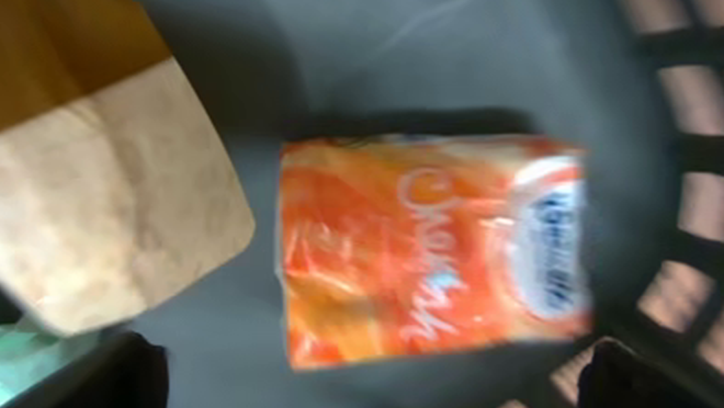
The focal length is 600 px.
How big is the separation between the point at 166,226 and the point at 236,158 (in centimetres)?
4.4

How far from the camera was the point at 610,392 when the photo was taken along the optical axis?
88mm

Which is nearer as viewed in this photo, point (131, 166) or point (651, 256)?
point (131, 166)

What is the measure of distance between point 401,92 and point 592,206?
63 millimetres

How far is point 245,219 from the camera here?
0.133 meters

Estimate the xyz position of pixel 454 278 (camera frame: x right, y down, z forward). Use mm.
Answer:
(22, 17, 140)

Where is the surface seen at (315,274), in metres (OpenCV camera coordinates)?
(-0.011, 0.016, 0.140)

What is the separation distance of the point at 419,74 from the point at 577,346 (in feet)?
0.283

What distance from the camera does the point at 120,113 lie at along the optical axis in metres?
0.113

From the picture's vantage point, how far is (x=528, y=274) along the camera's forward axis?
0.142 meters

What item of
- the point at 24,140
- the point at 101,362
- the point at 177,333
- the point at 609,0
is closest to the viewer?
the point at 101,362

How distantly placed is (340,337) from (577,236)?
6.1 cm

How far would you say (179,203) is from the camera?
4.77 inches

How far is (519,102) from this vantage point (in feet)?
0.533

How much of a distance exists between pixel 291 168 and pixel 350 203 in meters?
0.015

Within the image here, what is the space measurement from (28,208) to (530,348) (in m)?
0.133

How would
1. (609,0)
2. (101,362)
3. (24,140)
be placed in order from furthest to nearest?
1. (609,0)
2. (24,140)
3. (101,362)

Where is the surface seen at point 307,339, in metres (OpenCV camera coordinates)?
(-0.013, 0.031, 0.141)

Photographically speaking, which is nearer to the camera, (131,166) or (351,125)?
(131,166)

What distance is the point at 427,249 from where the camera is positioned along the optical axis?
13.8 centimetres

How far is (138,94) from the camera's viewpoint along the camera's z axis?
0.379ft

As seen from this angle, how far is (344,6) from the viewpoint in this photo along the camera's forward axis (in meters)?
0.154

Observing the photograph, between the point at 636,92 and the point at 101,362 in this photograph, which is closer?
the point at 101,362
